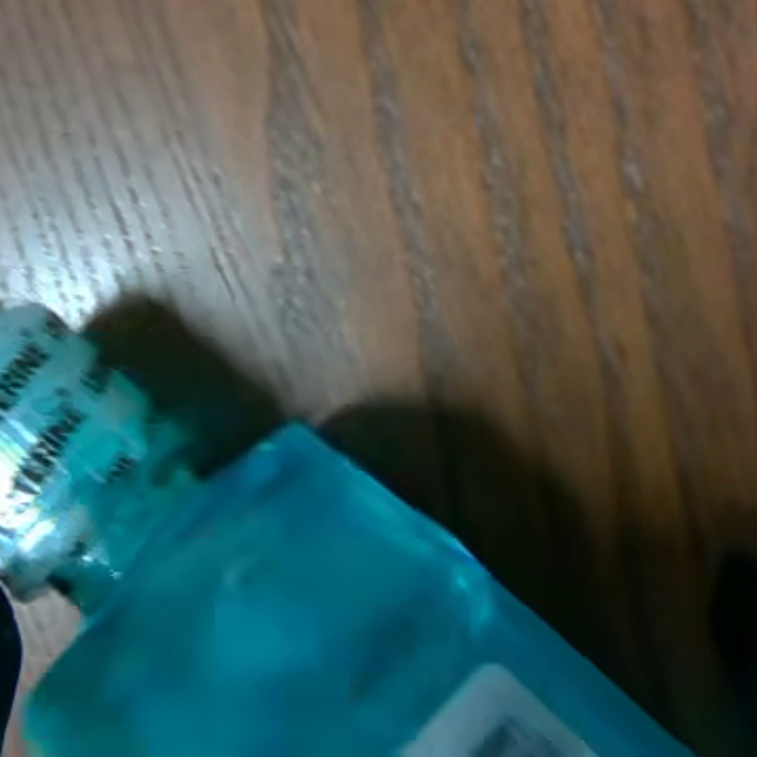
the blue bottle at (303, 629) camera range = 8.0 cm
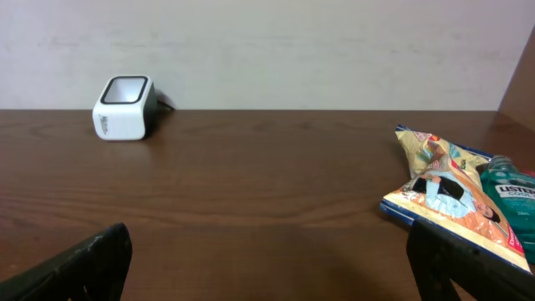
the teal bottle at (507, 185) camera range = 34.2 cm
